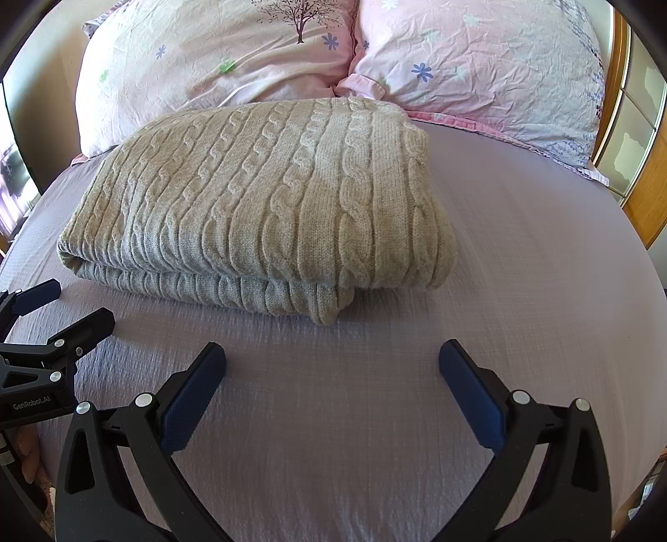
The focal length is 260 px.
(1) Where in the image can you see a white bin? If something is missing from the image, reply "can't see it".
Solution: can't see it
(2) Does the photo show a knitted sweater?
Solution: yes
